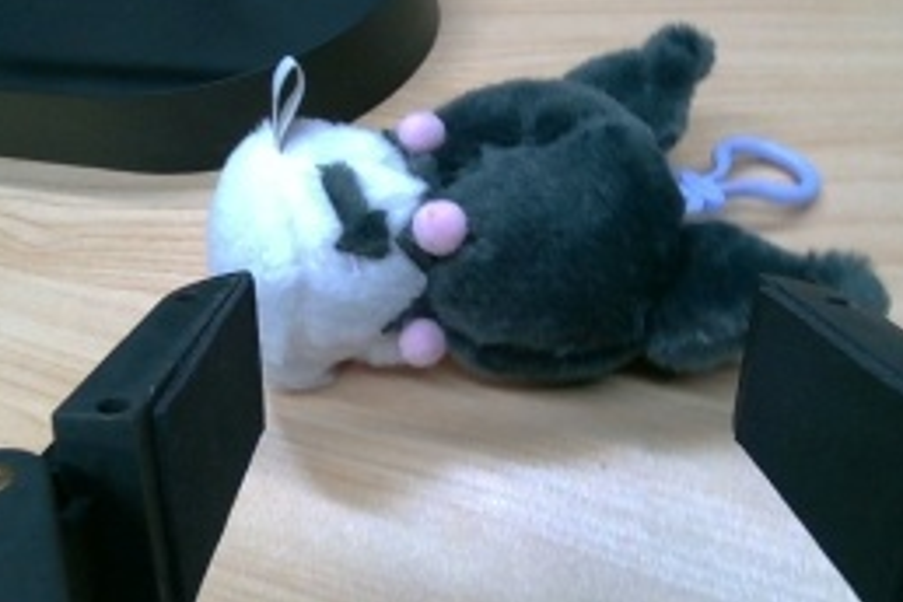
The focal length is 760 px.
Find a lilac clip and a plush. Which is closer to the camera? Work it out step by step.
Lilac clip: pixel (708, 190), depth: about 19.0 cm
Plush: pixel (477, 236), depth: about 14.5 cm
Compare the depths: 14.5 < 19.0
Closer: plush
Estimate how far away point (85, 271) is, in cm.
22.2
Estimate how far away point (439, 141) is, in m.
0.159
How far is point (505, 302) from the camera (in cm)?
14.7
